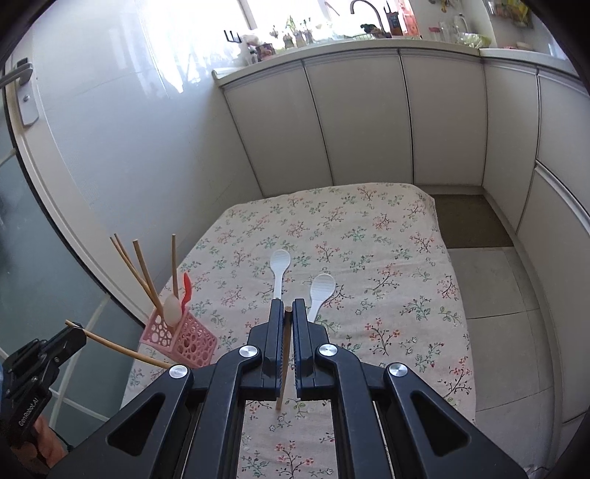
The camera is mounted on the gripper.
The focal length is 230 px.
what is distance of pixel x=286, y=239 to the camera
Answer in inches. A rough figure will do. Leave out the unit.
21
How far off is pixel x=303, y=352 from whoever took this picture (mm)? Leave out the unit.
81
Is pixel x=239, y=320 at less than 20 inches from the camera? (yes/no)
Yes.
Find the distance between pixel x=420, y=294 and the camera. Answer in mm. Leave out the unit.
320
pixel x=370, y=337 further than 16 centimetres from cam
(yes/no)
Yes.
